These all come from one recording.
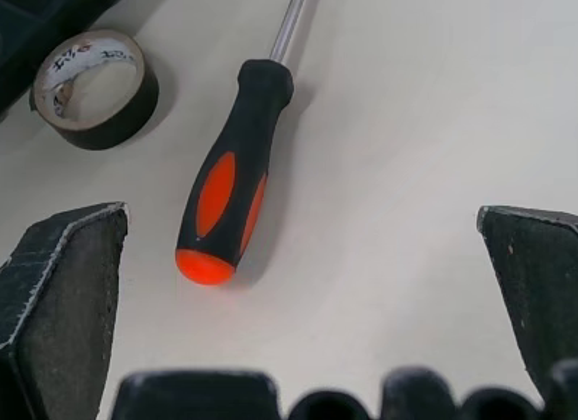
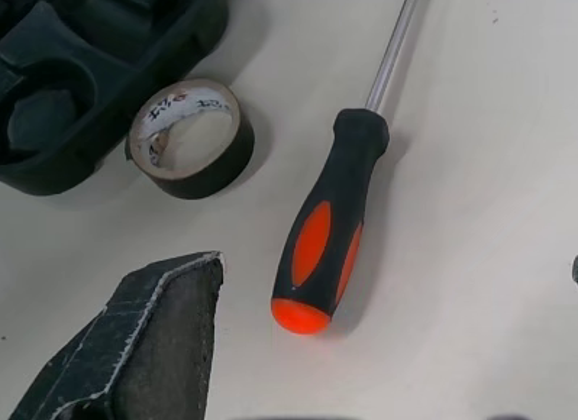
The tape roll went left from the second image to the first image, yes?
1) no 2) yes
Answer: 2
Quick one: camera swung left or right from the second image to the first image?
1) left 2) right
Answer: 2
